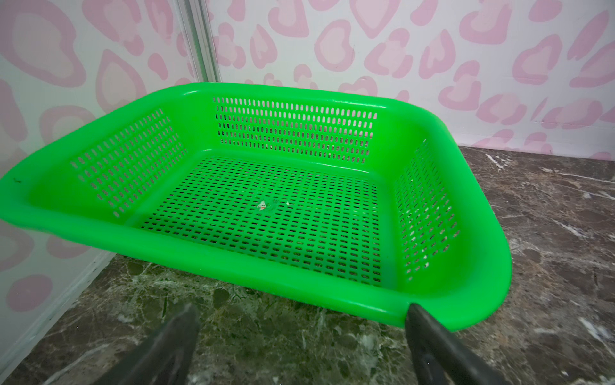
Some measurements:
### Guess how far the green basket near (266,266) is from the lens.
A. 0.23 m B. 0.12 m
B. 0.12 m

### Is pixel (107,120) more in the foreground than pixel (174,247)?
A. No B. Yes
A. No

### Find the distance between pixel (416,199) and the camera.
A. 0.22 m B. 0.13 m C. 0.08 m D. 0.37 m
A. 0.22 m

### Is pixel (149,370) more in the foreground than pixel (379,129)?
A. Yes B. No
A. Yes

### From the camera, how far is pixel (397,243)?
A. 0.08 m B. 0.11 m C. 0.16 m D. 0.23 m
D. 0.23 m

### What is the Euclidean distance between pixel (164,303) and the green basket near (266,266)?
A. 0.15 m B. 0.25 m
A. 0.15 m

